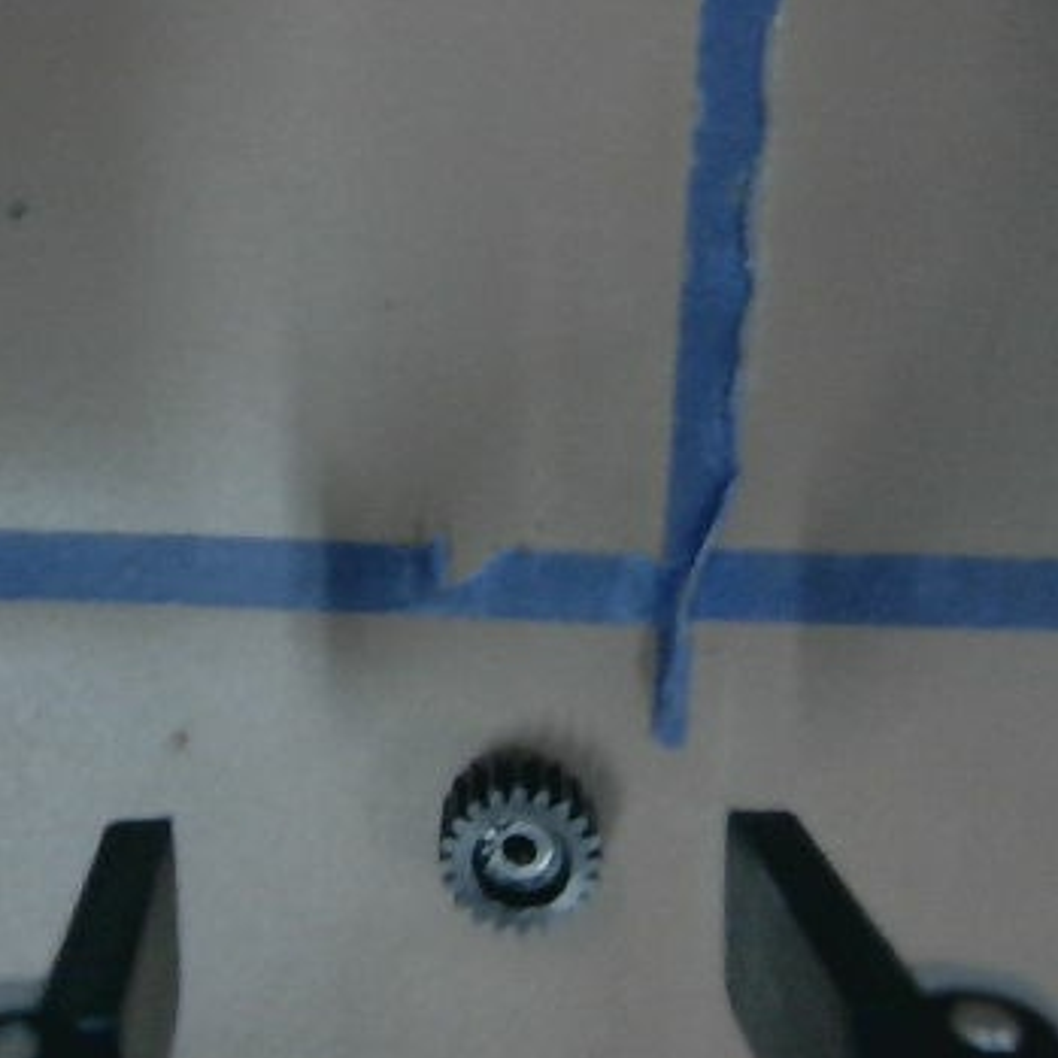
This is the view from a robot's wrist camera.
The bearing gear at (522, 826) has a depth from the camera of 19.1 cm.
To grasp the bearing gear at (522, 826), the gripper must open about 2.1 cm.
